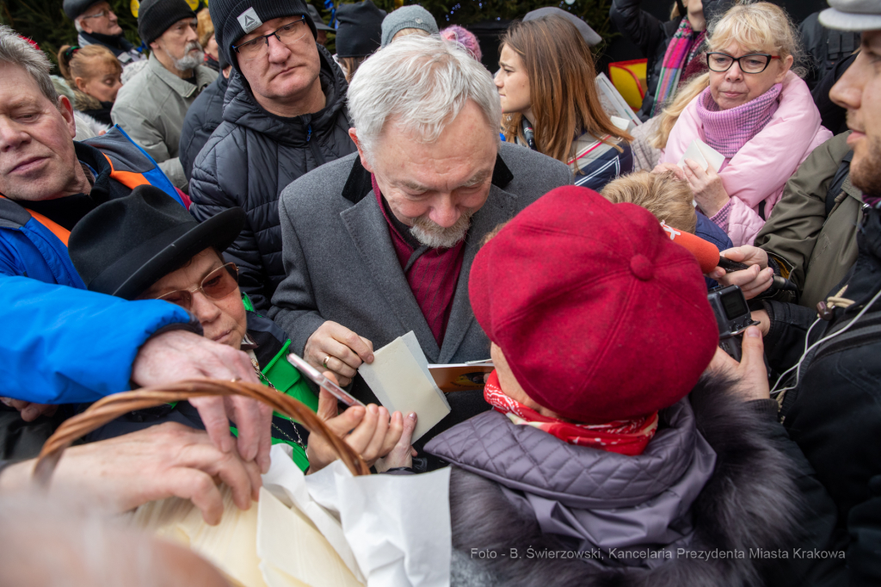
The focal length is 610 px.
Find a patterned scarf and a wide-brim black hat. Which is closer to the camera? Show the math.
Patterned scarf: pixel (577, 433), depth ≈ 66.8 cm
Wide-brim black hat: pixel (144, 240), depth ≈ 83.5 cm
Depths: 66.8 < 83.5
Closer to the camera: patterned scarf
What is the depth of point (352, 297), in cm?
111.6
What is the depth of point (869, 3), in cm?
75.1
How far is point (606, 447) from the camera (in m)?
0.670
